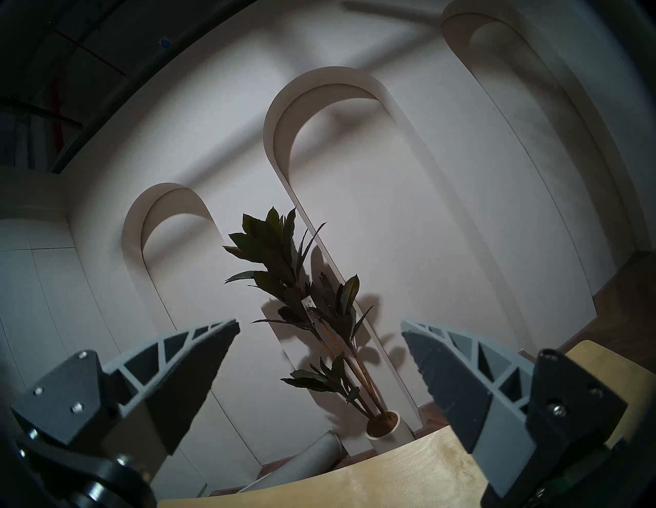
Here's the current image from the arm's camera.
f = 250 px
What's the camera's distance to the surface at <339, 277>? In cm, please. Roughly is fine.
148
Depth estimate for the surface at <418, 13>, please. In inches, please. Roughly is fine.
50
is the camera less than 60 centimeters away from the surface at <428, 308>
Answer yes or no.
No.
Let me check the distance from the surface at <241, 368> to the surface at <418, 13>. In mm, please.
2656
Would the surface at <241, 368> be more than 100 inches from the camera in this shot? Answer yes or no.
No.
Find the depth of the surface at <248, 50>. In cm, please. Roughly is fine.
146
